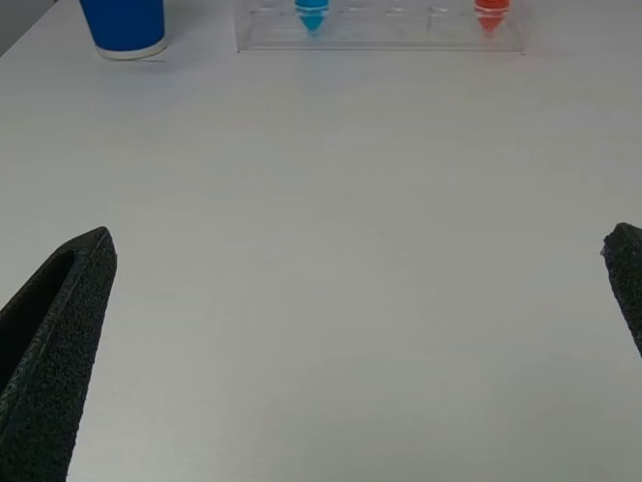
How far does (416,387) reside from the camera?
25.7cm

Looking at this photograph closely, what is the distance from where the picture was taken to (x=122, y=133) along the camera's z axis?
423mm

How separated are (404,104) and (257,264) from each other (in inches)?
7.68

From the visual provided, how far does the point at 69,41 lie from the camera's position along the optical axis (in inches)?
21.77

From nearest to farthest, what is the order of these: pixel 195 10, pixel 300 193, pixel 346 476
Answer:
pixel 346 476 → pixel 300 193 → pixel 195 10

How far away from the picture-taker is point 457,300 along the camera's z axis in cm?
29.7

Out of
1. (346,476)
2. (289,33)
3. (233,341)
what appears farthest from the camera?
(289,33)

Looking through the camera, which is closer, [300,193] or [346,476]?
[346,476]

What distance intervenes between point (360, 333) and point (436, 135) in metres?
0.185

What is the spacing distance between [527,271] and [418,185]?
0.292 feet

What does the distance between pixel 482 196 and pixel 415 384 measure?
0.145 metres

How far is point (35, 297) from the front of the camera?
0.096 meters

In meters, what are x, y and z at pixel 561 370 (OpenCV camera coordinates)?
(0.103, 0.055, 0.264)

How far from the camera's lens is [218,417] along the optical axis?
9.74 inches

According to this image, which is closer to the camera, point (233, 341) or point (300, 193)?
point (233, 341)

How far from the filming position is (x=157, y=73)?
0.497 m

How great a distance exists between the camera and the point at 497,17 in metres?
0.525

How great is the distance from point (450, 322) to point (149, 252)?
15.8cm

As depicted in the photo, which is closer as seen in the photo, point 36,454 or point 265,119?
point 36,454

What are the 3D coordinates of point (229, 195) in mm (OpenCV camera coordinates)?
(-53, -26, 364)

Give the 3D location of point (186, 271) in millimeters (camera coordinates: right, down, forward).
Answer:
(-68, 16, 315)

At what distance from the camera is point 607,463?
22.9 cm

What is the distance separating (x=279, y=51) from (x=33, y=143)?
0.707 ft
